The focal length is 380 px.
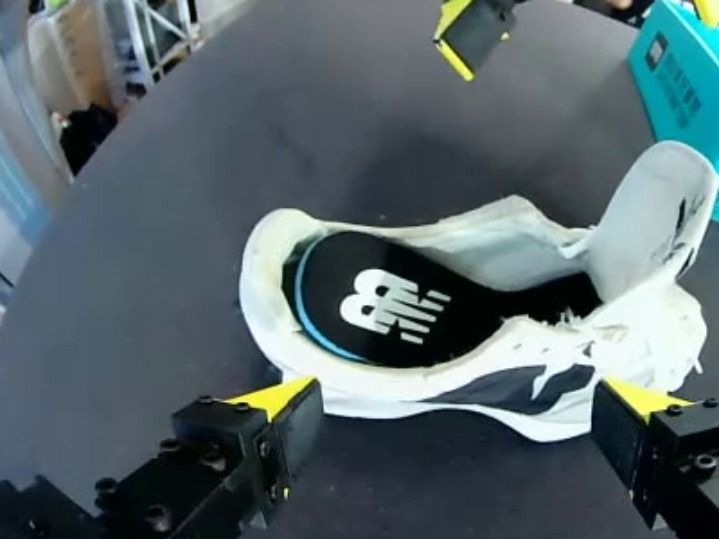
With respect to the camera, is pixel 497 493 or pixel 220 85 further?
pixel 220 85

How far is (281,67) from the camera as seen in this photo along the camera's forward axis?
1.332 ft

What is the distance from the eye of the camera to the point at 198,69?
1.376ft

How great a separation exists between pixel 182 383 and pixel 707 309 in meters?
0.427

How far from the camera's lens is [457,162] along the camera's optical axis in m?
0.317

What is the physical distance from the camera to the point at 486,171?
311 millimetres

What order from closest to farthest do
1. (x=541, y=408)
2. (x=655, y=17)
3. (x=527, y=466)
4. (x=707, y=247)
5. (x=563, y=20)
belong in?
(x=541, y=408)
(x=527, y=466)
(x=707, y=247)
(x=655, y=17)
(x=563, y=20)

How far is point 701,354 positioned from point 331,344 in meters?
0.295

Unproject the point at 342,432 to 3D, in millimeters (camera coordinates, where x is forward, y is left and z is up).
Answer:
(215, 15, -97)

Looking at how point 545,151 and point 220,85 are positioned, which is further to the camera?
point 220,85

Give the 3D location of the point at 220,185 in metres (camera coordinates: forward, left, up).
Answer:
(0.314, 0.126, 0.070)

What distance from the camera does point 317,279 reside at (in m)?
0.157

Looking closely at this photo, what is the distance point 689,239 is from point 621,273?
0.164 ft

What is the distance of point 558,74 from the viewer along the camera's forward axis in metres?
0.401

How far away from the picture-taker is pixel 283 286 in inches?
5.96

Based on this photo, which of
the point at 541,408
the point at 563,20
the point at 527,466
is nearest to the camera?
the point at 541,408

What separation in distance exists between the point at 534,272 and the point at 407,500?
150 mm

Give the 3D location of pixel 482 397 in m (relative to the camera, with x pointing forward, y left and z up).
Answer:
(0.158, -0.053, -0.059)

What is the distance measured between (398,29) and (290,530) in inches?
22.12

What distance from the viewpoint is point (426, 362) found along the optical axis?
16.3cm

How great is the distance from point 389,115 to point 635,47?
452mm

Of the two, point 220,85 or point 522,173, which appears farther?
point 220,85

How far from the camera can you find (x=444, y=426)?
21.3 cm
